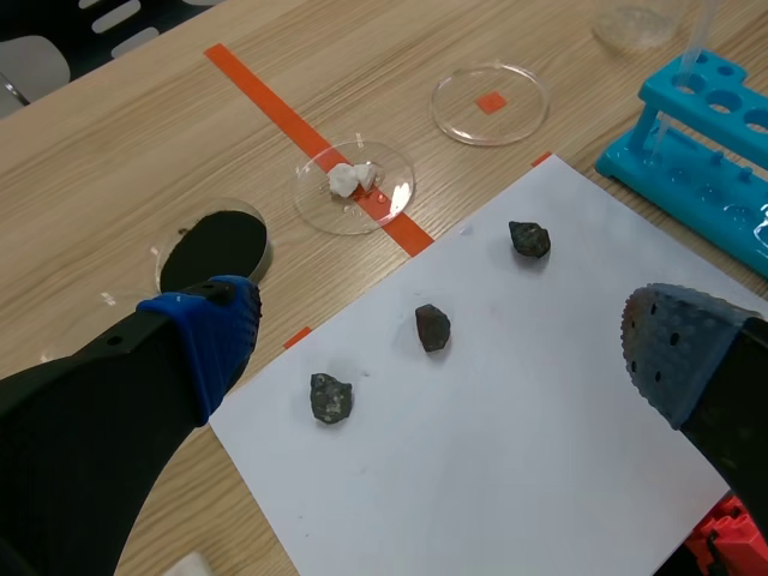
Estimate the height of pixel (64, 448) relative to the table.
It's 20.5 centimeters up.

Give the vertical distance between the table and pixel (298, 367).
Its height is 0.0 centimeters.

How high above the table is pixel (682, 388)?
Its height is 17.1 centimeters.

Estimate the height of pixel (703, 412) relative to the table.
Its height is 17.3 centimeters.

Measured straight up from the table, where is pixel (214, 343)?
It's 17.9 centimeters up.

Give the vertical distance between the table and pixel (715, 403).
Its height is 17.7 centimeters.

